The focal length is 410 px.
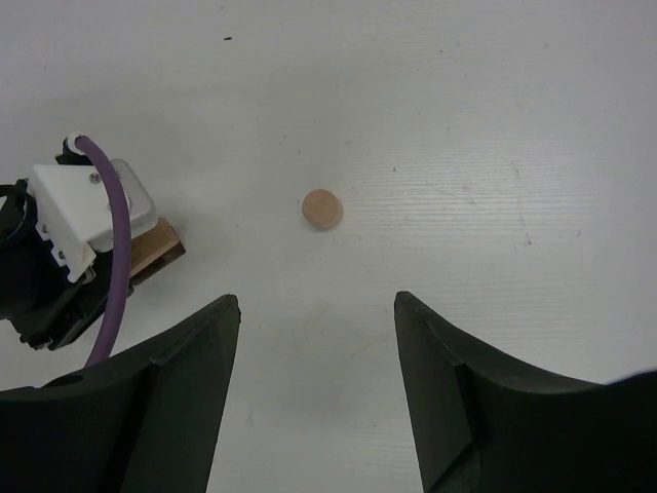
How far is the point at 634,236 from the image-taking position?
31.0 cm

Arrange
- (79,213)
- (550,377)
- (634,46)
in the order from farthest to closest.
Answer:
(634,46), (79,213), (550,377)

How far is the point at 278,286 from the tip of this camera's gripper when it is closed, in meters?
0.213

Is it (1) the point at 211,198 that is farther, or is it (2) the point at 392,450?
(1) the point at 211,198

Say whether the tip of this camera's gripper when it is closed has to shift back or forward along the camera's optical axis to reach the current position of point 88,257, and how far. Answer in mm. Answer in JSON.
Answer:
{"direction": "forward", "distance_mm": 79}

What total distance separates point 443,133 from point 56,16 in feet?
1.305

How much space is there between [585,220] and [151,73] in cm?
40.4

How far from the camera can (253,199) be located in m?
0.364

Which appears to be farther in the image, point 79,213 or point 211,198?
point 211,198

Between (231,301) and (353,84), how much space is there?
269mm

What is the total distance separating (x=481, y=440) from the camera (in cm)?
6.3

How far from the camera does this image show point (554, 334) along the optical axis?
1.045 ft

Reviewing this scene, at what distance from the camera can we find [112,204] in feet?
0.709

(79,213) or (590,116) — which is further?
(590,116)

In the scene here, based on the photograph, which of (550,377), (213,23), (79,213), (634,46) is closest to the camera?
(550,377)

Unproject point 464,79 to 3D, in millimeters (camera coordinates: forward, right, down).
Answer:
(334, 111, -141)

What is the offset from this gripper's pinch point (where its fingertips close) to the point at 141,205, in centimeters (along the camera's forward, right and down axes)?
(8.3, -10.4, -4.4)

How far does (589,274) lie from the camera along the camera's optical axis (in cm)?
31.5

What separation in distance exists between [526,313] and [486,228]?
7.5 centimetres

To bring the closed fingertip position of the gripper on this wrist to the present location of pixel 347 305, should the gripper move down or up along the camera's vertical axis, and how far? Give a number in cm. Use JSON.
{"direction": "down", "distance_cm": 2.9}

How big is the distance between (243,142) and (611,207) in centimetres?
30.9

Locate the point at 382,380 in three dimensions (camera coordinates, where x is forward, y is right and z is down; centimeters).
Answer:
(34.1, 4.4, 11.0)

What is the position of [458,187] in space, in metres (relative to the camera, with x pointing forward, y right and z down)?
(0.333, 0.105, -0.051)

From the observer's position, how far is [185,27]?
37.8 cm

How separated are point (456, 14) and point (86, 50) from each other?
1.151 feet

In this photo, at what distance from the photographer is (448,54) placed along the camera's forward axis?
0.337m

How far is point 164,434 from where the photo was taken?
82 mm
